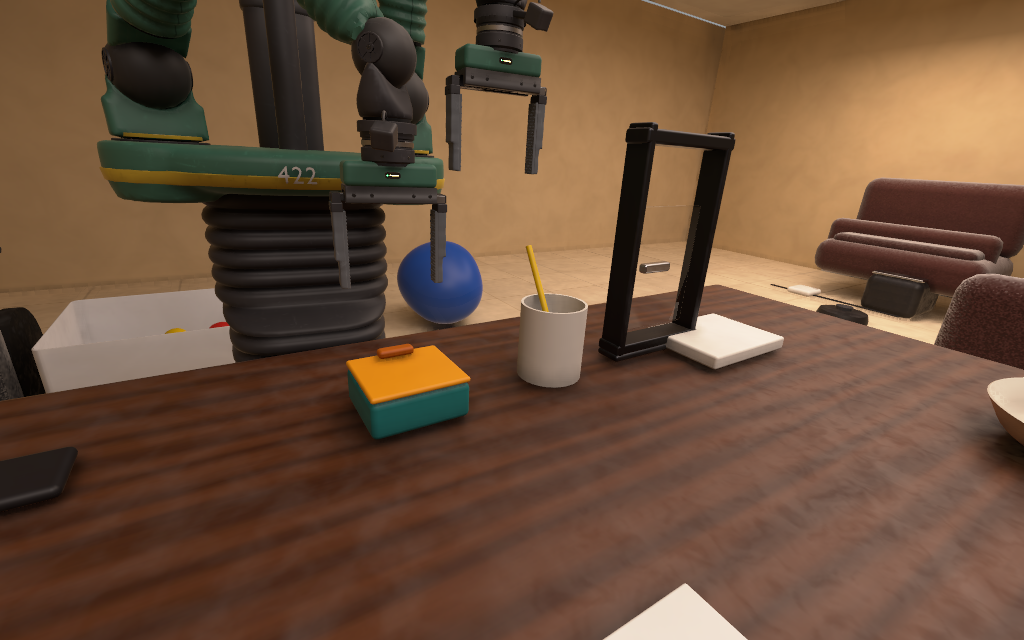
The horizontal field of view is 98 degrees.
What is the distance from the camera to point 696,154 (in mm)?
6706

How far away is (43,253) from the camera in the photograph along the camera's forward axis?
327.7 cm

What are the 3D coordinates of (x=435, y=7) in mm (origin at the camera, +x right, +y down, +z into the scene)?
(-709, -2896, 4167)

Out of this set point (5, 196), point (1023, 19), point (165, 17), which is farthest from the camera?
point (1023, 19)

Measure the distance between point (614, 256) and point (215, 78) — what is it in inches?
160.63

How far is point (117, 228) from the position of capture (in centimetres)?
345.3

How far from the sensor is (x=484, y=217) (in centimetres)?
512.6

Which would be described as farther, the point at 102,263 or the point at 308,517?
the point at 102,263

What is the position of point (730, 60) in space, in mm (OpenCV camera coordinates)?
(2992, -3554, 6159)

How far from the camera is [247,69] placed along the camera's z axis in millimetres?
3574

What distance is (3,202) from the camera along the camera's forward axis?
309.2 cm

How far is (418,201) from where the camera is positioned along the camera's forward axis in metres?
0.57

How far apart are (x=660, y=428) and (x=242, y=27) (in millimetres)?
4389

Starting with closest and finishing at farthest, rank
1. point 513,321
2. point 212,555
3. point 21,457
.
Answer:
point 212,555 < point 21,457 < point 513,321

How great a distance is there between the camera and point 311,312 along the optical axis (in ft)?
2.85

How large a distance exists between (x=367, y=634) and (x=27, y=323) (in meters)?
2.58

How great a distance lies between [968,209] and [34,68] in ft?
23.91

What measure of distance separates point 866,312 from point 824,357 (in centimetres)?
394.4

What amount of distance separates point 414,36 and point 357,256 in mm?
415

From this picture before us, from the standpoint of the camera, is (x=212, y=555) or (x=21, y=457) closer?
(x=212, y=555)

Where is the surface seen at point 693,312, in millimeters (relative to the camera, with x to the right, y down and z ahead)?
(353, -15, 874)

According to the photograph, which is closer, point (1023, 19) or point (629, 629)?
point (629, 629)

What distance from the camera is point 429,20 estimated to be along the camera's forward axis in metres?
4.17
